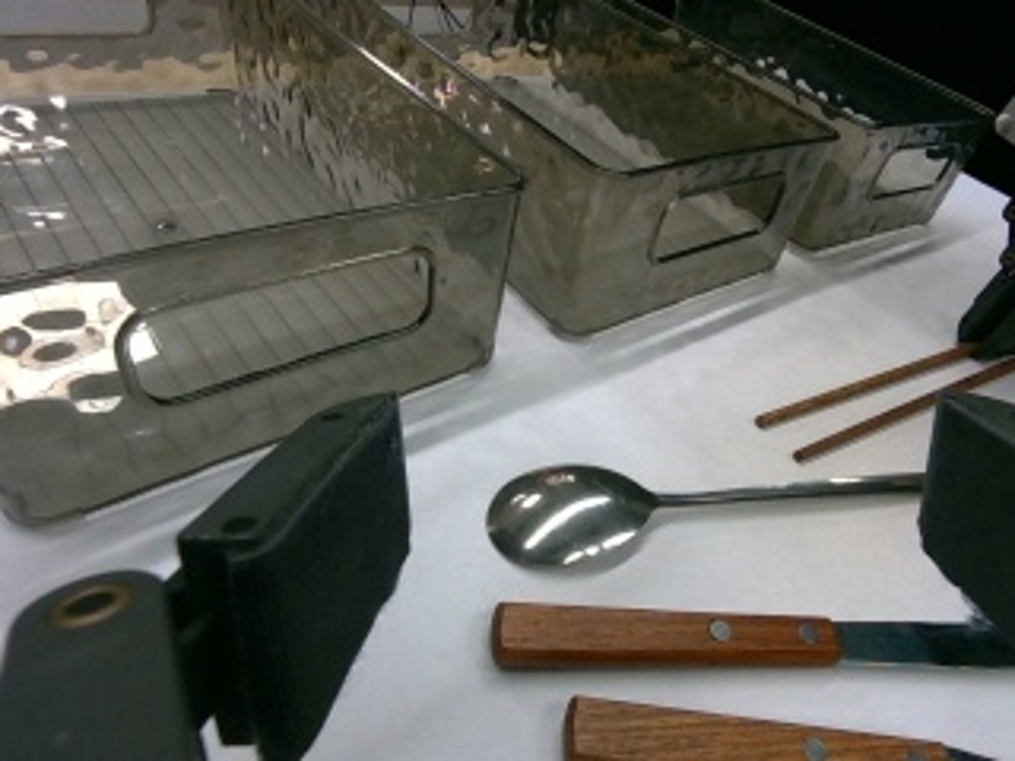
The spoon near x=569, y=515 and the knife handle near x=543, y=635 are 2 in apart.
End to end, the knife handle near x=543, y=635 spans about 4 in.
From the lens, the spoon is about 9 in away.
